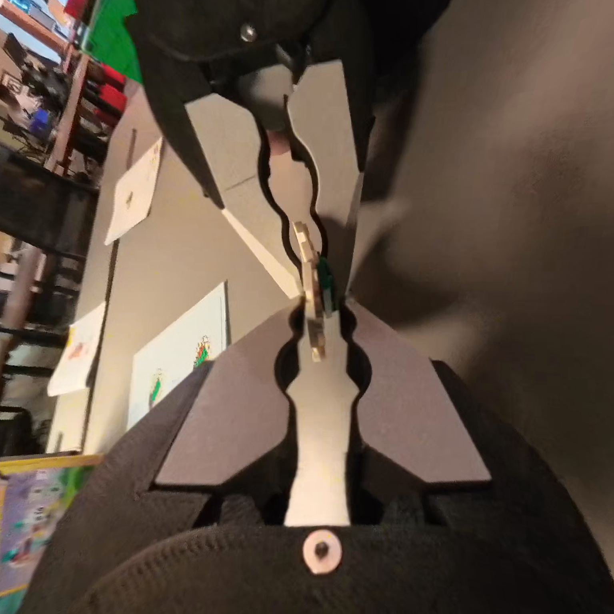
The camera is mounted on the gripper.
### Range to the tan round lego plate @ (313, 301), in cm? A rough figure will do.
12cm.

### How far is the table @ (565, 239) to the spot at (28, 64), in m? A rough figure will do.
3.84m.

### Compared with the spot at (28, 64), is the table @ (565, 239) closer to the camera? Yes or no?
Yes.

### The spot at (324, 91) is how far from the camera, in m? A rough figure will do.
0.14m.

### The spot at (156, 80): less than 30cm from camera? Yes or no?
Yes.

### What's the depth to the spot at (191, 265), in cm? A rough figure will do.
33cm.

